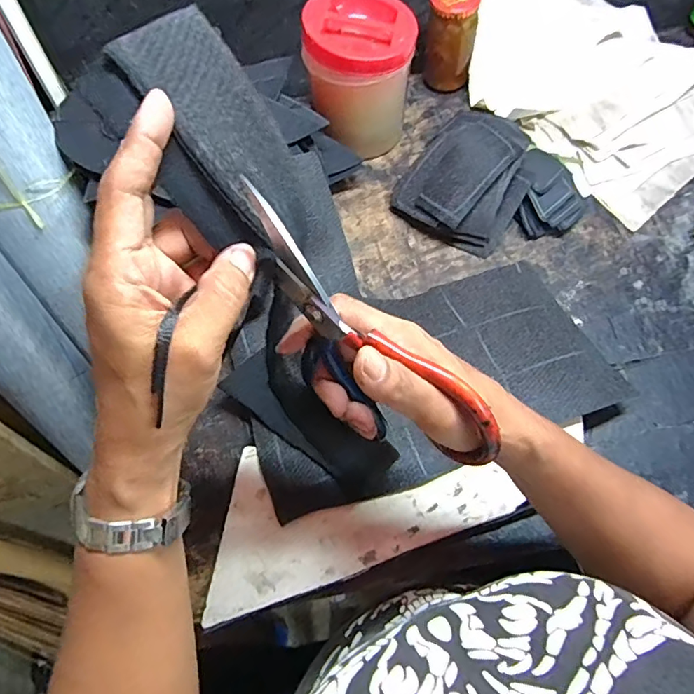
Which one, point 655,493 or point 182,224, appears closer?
point 182,224

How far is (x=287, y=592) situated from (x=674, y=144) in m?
0.660

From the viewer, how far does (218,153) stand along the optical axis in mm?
225

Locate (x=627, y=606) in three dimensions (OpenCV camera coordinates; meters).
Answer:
(0.144, 0.134, 0.254)

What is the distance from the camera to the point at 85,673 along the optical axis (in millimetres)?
228

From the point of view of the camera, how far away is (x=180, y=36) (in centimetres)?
21.4

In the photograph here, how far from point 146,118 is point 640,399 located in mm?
470

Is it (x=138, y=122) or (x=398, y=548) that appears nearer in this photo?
(x=138, y=122)

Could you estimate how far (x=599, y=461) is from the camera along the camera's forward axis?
12.04 inches

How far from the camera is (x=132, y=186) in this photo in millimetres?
201

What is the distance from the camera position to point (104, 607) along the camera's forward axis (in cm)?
22.8

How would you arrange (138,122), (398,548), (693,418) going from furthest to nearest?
(693,418), (398,548), (138,122)

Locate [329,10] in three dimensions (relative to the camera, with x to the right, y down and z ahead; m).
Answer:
(-0.019, -0.364, 0.533)

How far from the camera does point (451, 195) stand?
1.743ft

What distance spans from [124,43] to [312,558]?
0.365 metres

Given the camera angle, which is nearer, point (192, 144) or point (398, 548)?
point (192, 144)

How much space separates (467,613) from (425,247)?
38.7cm

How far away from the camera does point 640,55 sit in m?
0.634

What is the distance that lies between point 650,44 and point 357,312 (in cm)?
65.7

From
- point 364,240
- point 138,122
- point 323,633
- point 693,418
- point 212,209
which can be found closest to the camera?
point 138,122

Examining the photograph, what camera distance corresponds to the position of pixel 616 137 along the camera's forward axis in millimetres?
595

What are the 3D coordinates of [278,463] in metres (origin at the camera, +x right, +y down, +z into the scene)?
(-0.060, 0.102, 0.433)

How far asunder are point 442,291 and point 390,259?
77mm
